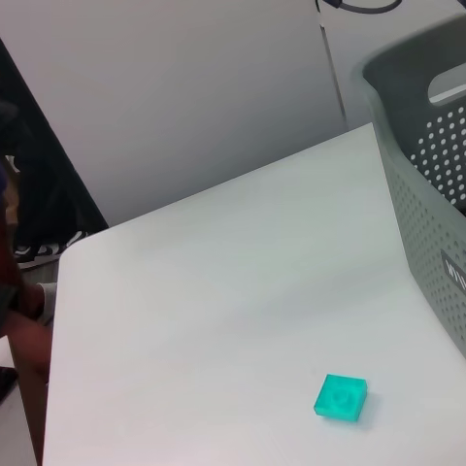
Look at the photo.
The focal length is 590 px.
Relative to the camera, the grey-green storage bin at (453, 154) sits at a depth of 51.0cm.
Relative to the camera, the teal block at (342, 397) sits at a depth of 42.8cm.
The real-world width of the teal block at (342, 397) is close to 3.4cm.
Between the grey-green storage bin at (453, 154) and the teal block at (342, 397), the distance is 22.8cm.
